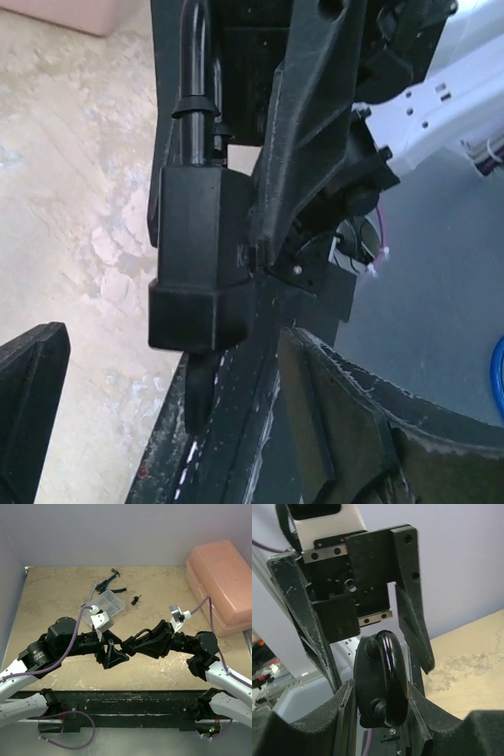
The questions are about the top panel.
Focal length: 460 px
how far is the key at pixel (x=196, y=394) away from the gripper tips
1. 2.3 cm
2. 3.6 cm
1
